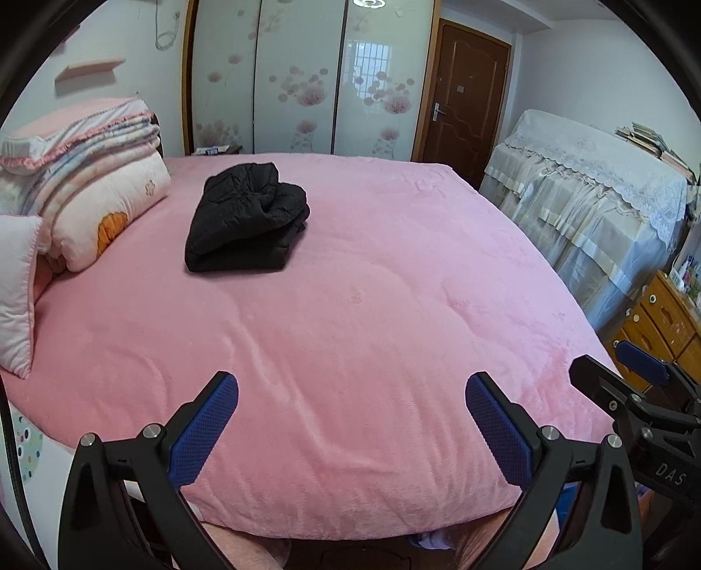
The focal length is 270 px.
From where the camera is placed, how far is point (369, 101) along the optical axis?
189.6cm

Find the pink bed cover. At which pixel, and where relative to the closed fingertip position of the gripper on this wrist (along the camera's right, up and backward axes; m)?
(373, 329), offset (0.050, -0.033, -0.433)

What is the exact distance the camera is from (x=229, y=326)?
53.9 centimetres

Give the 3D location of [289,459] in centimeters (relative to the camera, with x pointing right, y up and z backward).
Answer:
(-9.2, -24.9, -35.4)

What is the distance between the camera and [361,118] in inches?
79.16

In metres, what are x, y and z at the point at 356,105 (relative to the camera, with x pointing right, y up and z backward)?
(0.063, 1.674, -1.924)

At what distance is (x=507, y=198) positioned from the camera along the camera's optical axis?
4.251 ft

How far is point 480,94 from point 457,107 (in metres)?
0.37

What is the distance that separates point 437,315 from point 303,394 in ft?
1.19

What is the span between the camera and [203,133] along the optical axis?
2.00 meters

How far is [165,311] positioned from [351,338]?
0.46 metres

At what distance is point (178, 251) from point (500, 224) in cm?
129.1

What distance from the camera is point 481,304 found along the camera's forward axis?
2.149ft

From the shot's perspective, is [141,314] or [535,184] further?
[535,184]

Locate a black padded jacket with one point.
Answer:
(248, 219)

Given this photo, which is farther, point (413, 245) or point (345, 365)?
point (413, 245)

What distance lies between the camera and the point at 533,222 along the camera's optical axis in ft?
3.60

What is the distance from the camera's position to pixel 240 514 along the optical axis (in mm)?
282

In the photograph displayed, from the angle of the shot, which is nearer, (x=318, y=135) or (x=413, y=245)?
(x=413, y=245)
